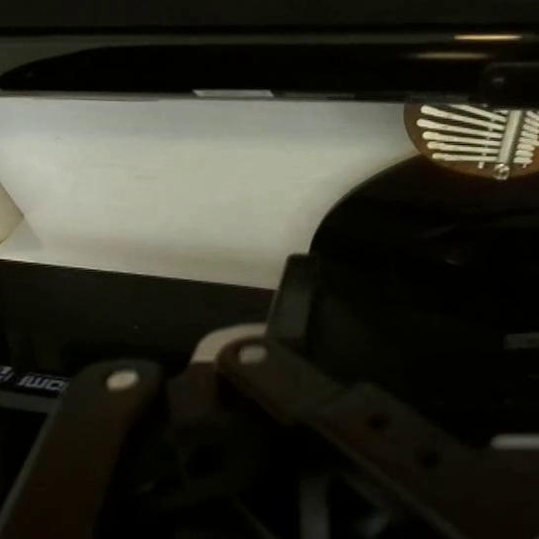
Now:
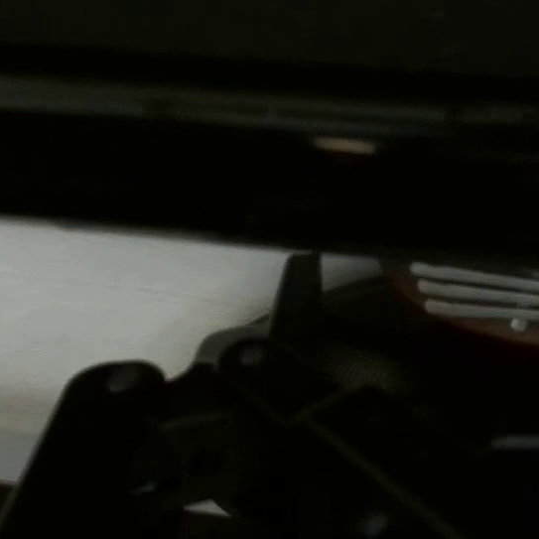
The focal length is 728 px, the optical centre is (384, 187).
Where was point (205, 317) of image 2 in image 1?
[326, 187]
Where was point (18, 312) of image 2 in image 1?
[221, 192]
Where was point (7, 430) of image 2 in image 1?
[210, 278]
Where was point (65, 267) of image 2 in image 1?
[248, 160]
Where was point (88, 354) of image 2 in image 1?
[262, 222]
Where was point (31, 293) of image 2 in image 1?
[229, 178]
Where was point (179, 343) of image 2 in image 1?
[311, 207]
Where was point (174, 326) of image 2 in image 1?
[308, 194]
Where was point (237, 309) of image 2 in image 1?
[343, 180]
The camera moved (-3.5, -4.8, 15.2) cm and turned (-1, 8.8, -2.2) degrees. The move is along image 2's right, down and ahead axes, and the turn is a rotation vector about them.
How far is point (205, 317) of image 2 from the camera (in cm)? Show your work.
In image 1: (326, 187)
Lens distortion: small
Corrected for the turn = (326, 187) rotated by (1, -8.8, 2.2) degrees = (211, 170)
Parallax in y = 170 − 317 = -147 px
Pixels from centre = 170 − 187 = -17 px
Depth = (focal length × move down − pixels from centre × move ahead) ÷ parallax = (728 × (-4.8) − (-17) × 15.2) ÷ (-147) = (-3494.4 − (-258.4)) ÷ (-147) = -3236 ÷ (-147) = 22.0 cm
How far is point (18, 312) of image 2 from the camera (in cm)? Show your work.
In image 1: (221, 192)
Lens distortion: small
Corrected for the turn = (221, 192) rotated by (1, -8.8, 2.2) degrees = (99, 170)
Parallax in y = 170 − 312 = -142 px
Pixels from centre = 170 − 187 = -17 px
Depth = (focal length × move down − pixels from centre × move ahead) ÷ parallax = (728 × (-4.8) − (-17) × 15.2) ÷ (-142) = (-3494.4 − (-258.4)) ÷ (-142) = -3236 ÷ (-142) = 22.8 cm
